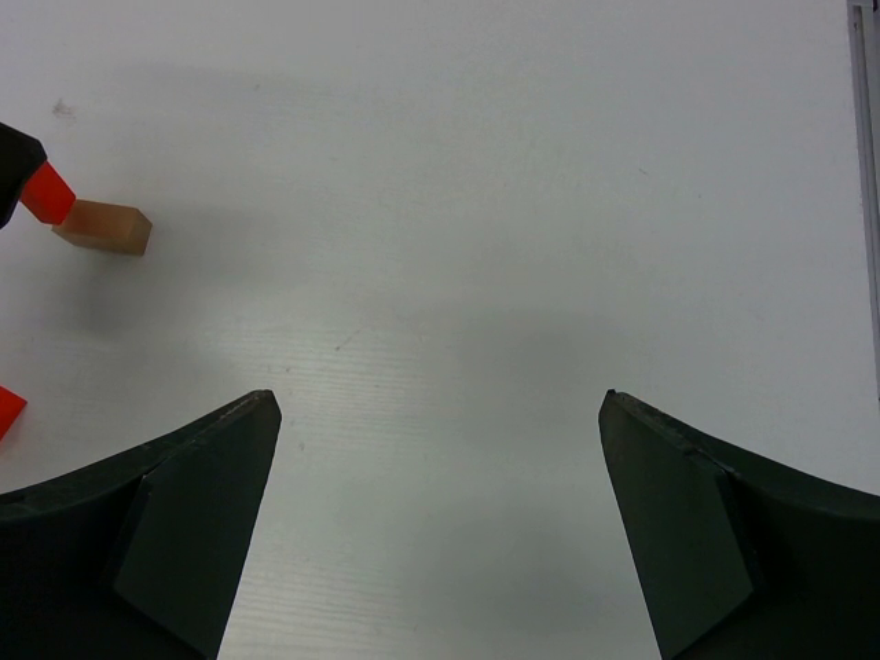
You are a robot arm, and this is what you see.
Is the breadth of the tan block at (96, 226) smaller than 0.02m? no
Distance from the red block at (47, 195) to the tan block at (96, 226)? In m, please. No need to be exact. 0.03m
